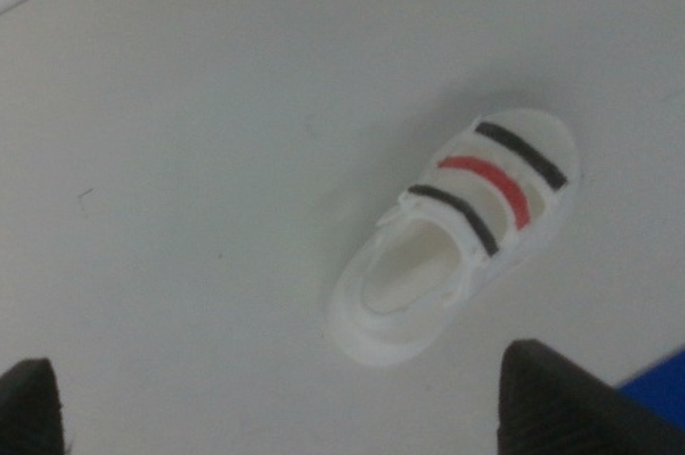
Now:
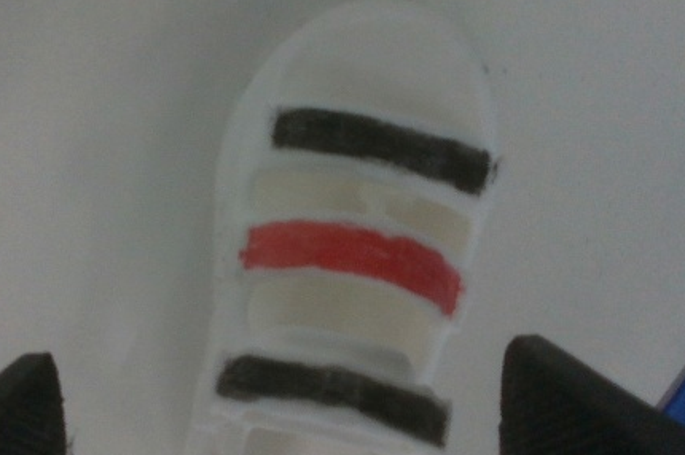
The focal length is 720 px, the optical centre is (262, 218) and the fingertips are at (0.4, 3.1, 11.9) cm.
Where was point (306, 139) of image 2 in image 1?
[490, 134]
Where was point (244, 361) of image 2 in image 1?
[422, 186]
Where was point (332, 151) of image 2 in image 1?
[499, 142]
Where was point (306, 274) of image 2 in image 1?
[466, 174]
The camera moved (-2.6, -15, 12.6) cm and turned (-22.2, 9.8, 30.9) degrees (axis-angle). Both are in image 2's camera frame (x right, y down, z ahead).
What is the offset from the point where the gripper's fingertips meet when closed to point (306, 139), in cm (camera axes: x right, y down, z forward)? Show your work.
In image 1: (490, 134)
Lens distortion: small
With the camera's turn undone = (490, 134) rotated by (22.2, -9.8, -30.9) degrees = (226, -248)
Disparity in y = -248 − 139 = -387 px
Pixels from centre = -248 − 218 = -466 px
Depth = (focal length × move down − pixels from centre × move ahead) ÷ disparity = (720 × (-15) − (-466) × 12.6) ÷ (-387) = (-10800 − (-5871.6)) ÷ (-387) = -4928.4 ÷ (-387) = 12.7 cm
Right of the camera = (x − centre x) × depth ÷ focal length = (306 − 262) × 12.7 ÷ 720 = 0.8 cm
Down from the camera = (y − centre y) × depth ÷ focal length = (139 − 218) × 12.7 ÷ 720 = -1.4 cm
From the fingertips = (right, down, depth) − fingertips = (0.8, -1.4, 12.7) − (0.4, 3.1, 11.9) = (0.4, -4.5, 0.8) cm
Between the fingers? no
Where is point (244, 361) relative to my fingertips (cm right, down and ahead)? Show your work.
In image 1: (422, 186)
Lens distortion: small
With the camera's turn undone = (422, 186) rotated by (22.2, -9.8, -30.9) degrees = (190, -151)
Disparity in y = -151 − 361 = -512 px
Pixels from centre = -151 − 218 = -369 px
Depth = (focal length × move down − pixels from centre × move ahead) ÷ disparity = (720 × (-15) − (-369) × 12.6) ÷ (-512) = (-10800 − (-4649.4)) ÷ (-512) = -6150.6 ÷ (-512) = 12.0 cm
Right of the camera = (x − centre x) × depth ÷ focal length = (244 − 262) × 12.0 ÷ 720 = -0.3 cm
Down from the camera = (y − centre y) × depth ÷ focal length = (361 − 218) × 12.0 ÷ 720 = 2.4 cm
From the fingertips = (right, down, depth) − fingertips = (-0.3, 2.4, 12.0) − (0.4, 3.1, 11.9) = (-0.7, -0.7, 0.1) cm
Between the fingers? yes
